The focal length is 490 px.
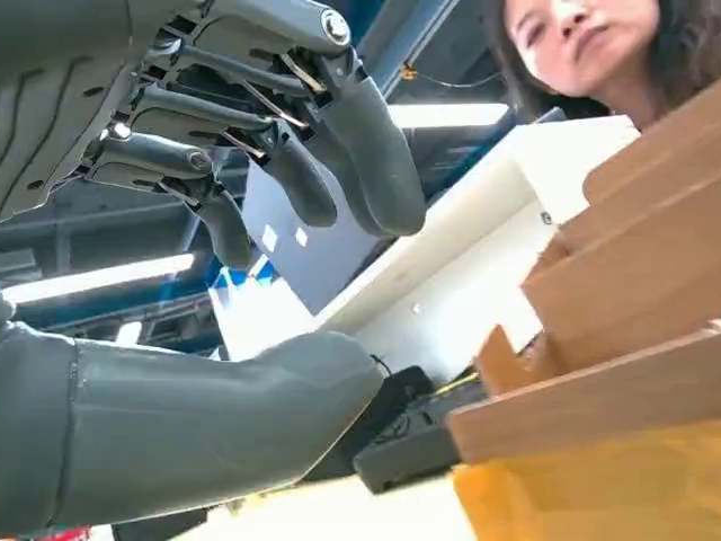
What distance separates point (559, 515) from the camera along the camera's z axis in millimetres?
124

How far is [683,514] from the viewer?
0.332ft

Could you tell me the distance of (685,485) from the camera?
3.96 inches

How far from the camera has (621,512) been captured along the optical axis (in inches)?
4.39

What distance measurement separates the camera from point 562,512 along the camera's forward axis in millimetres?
123

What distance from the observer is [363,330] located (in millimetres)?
899

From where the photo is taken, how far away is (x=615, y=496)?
112 millimetres
